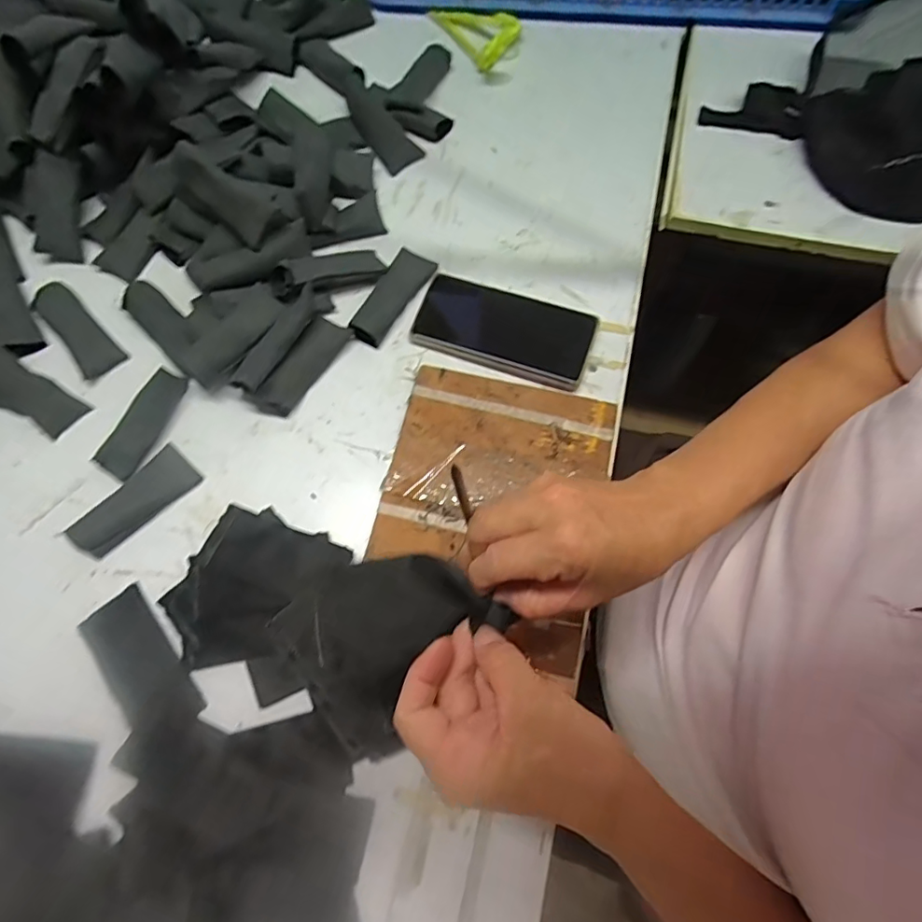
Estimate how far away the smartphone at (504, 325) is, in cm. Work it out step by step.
Edge pixels: (419, 307), (588, 356)
Real span across the line of sight ≈ 16.0 cm
Span in the image = sqrt((588 - 419)^2 + (356 - 307)^2) = 176 px
Focal length ≈ 540 px
Depth = focal length * real span / span in the image = 540 * 16.0 / 176 = 49.1 cm
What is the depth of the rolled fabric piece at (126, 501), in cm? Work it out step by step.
Edge pixels: (81, 551), (187, 461)
Real span across the line of sight ≈ 11.6 cm
Span in the image = sqrt((187 - 81)^2 + (551 - 461)^2) = 139 px
Depth = focal length * real span / span in the image = 540 * 11.6 / 139 = 45.1 cm
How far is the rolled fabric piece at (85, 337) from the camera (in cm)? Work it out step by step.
Edge pixels: (44, 285), (109, 371)
Real span across the line of sight ≈ 10.0 cm
Span in the image = sqrt((109 - 44)^2 + (371 - 285)^2) = 108 px
Depth = focal length * real span / span in the image = 540 * 10.0 / 108 = 50.0 cm
